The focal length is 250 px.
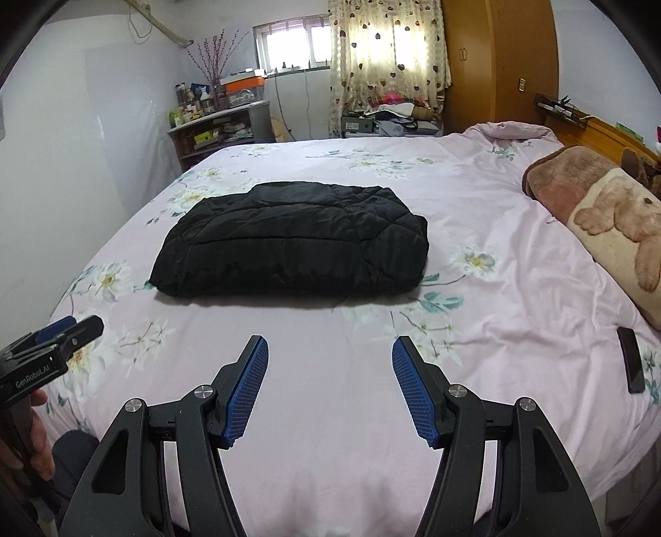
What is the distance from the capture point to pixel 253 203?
44.1 centimetres

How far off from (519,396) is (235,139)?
1992 mm

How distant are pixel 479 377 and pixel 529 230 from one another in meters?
0.435

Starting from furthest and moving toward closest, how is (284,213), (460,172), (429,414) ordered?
1. (460,172)
2. (284,213)
3. (429,414)

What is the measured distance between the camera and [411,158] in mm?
858

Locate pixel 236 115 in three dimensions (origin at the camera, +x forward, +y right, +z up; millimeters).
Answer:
(1516, -676, 1198)

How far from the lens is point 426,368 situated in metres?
0.090

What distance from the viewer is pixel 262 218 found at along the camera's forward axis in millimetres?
400

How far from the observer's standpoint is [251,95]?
1.497 m

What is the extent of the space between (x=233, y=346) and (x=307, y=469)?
0.202 metres

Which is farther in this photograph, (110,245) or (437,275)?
(110,245)

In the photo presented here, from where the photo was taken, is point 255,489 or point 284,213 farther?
point 284,213

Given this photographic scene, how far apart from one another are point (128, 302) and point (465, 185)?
3.037ft

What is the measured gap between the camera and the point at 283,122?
5.871 ft

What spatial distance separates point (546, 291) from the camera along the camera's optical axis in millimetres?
347

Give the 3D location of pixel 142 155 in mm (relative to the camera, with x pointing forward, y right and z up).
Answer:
(1200, -1227, 802)

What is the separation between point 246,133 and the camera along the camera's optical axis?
5.031 feet

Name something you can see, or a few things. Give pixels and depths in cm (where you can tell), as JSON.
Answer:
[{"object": "dark phone", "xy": [631, 359]}, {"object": "jacket", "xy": [293, 244], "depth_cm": 38.1}, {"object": "brown bear-print blanket", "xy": [612, 215]}]
